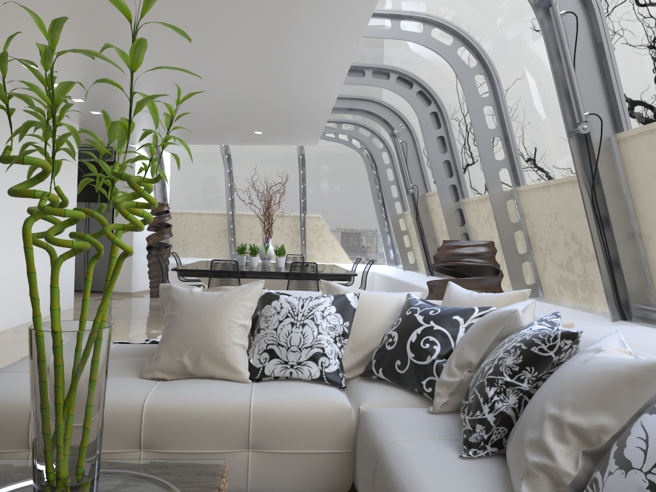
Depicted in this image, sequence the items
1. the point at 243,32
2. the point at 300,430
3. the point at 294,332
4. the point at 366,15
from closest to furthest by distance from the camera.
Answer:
the point at 300,430 → the point at 294,332 → the point at 366,15 → the point at 243,32

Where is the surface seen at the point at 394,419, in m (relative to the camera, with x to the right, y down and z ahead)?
(0.27, 0.69, 2.27)

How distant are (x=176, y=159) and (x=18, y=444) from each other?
171 cm

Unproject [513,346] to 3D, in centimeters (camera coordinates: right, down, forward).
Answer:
(64, 35, 197)

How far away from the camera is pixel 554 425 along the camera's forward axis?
4.99 feet

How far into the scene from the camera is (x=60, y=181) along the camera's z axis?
837 cm

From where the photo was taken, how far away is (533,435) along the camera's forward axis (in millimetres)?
1559

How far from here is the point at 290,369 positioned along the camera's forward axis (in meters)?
2.78

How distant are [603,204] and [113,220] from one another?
31.6ft

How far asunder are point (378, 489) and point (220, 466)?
21.3 inches

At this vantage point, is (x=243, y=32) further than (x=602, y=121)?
Yes

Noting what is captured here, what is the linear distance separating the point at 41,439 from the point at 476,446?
130 cm

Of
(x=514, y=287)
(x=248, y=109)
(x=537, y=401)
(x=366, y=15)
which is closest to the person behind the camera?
(x=537, y=401)

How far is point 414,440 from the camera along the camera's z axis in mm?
2052

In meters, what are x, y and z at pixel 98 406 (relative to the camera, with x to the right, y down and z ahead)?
(-0.59, 0.42, 1.47)

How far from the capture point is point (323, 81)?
611 centimetres

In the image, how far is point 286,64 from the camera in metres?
5.55

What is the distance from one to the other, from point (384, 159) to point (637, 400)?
30.4 ft

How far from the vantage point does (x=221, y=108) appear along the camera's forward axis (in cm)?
754

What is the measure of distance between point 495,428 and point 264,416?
1.04m

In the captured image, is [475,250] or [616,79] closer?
[616,79]

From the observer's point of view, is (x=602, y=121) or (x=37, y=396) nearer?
(x=37, y=396)

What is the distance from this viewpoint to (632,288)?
3.63 metres
